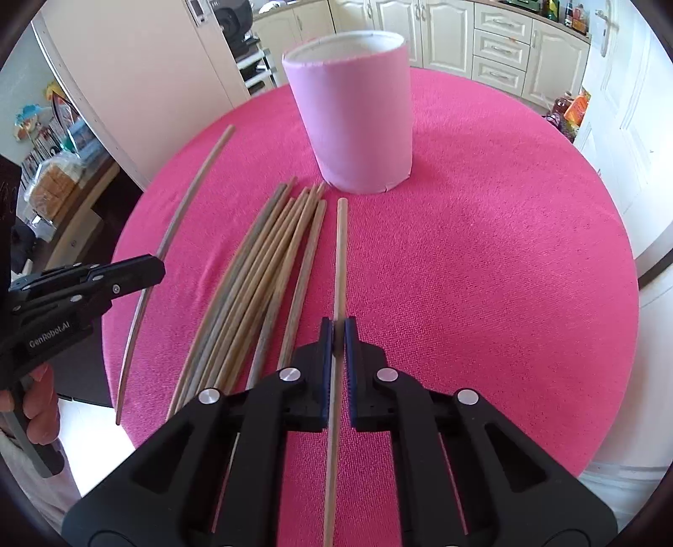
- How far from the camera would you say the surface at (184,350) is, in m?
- 0.158 metres
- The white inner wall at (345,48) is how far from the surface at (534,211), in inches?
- 7.5 inches
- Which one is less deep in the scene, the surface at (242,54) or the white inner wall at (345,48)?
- The white inner wall at (345,48)
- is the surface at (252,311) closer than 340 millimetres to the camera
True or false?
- True
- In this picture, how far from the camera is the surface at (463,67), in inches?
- 53.2 inches
